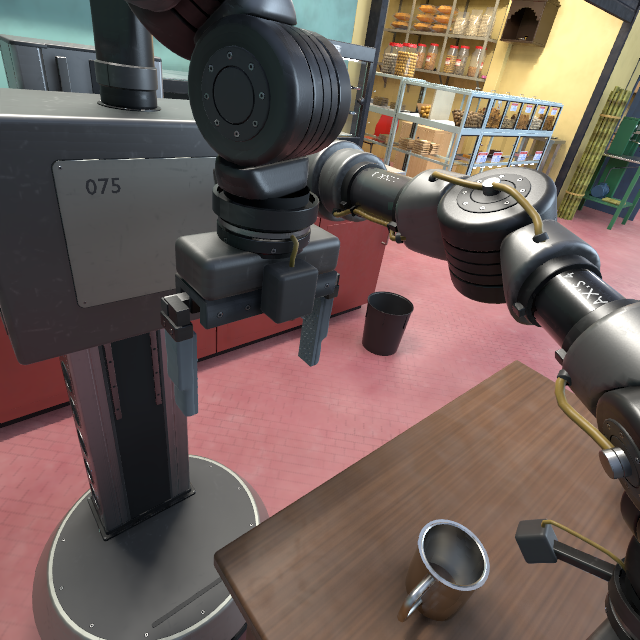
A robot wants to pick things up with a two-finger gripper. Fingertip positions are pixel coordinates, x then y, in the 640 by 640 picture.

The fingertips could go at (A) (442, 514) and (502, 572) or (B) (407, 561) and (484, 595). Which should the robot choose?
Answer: B

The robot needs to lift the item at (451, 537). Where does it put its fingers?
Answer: [[407, 561], [483, 596]]

